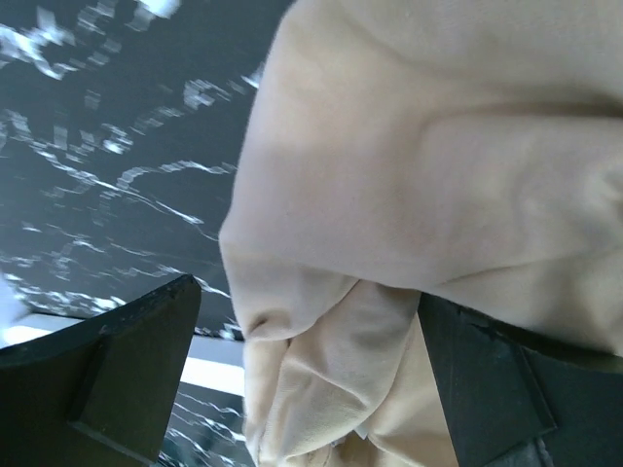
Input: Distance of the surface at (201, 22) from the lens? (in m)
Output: The camera is 0.138 meters from the surface at (201, 22).
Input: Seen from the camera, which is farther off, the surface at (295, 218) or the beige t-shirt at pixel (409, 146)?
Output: The surface at (295, 218) is further.
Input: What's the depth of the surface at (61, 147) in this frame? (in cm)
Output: 22.2 centimeters or so.
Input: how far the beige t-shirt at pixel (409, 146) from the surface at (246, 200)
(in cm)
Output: It comes to 5.7 centimeters.
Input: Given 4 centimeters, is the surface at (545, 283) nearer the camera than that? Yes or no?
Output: No
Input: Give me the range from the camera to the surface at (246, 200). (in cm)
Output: Its depth is about 13.1 centimeters.
